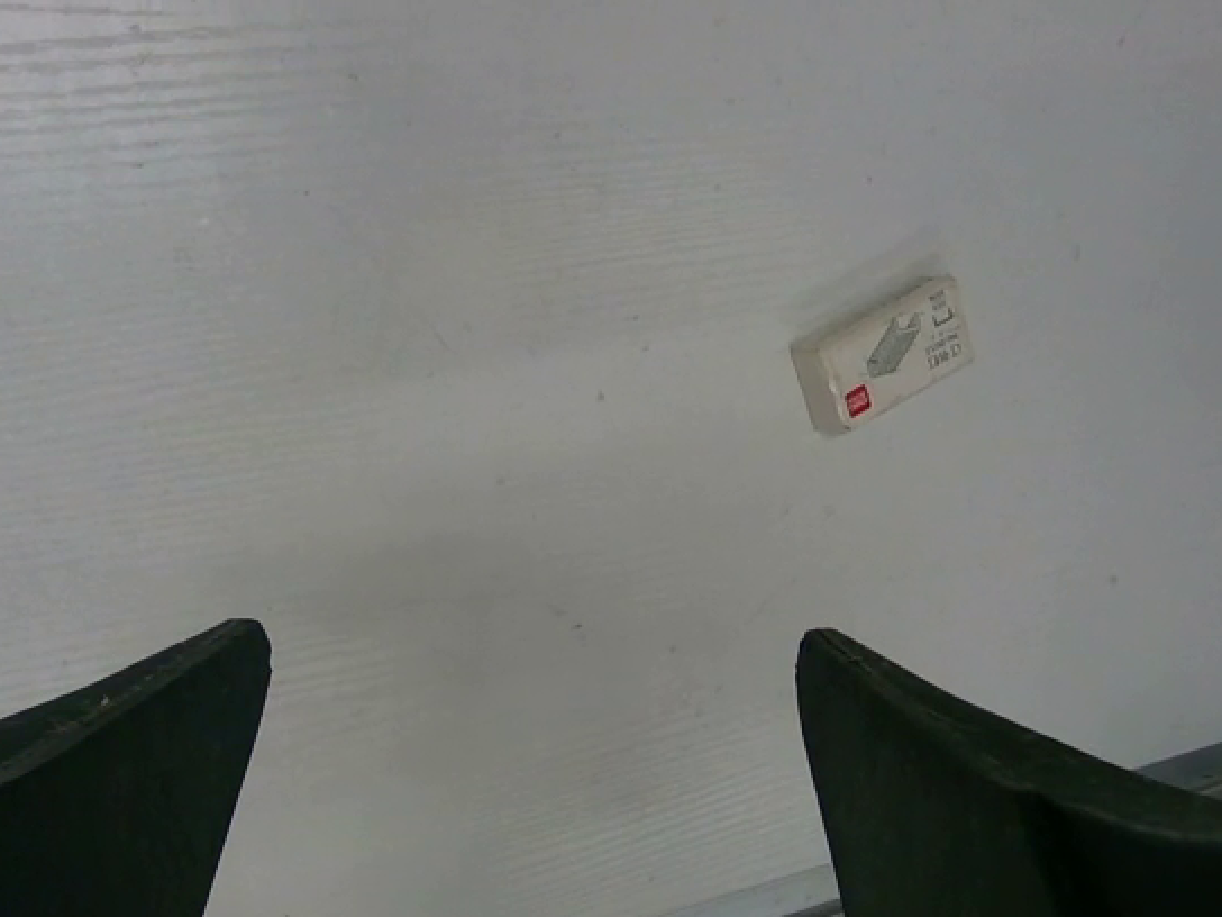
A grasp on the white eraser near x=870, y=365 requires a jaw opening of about 2.9 cm.
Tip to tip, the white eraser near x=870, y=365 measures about 5.7 cm.
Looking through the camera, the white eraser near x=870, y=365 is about 27.5 cm away.
